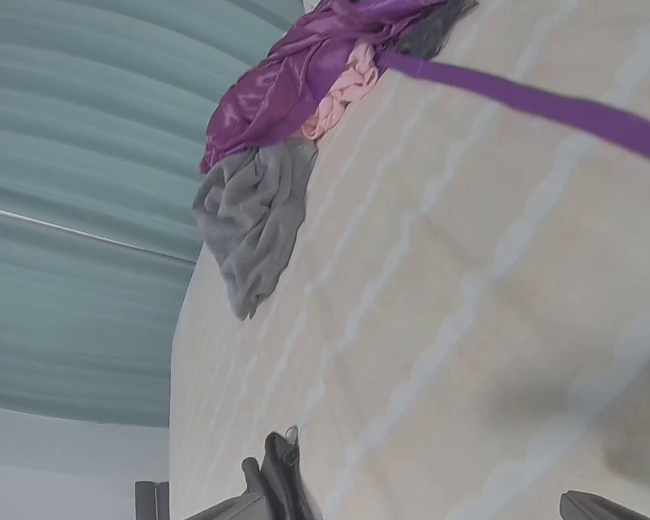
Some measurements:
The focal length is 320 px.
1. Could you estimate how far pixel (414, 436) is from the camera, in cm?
15.1 cm
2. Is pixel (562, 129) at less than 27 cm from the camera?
yes
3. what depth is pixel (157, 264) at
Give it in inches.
68.8 in
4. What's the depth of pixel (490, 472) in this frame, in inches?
4.2 in
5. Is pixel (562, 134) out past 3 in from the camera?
yes
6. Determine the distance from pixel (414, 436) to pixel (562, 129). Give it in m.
0.182 m
